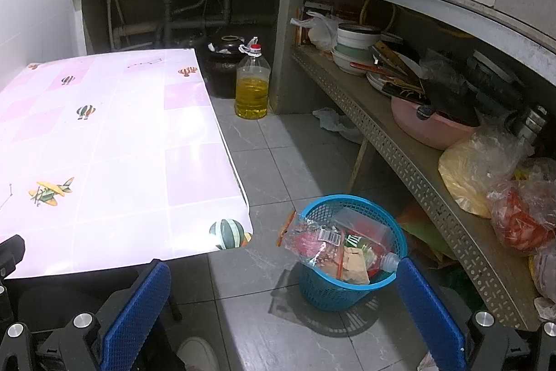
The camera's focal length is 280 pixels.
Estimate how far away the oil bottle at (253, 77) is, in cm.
124.7
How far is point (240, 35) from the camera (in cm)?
142.0
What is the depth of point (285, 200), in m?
0.92
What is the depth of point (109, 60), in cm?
54.0
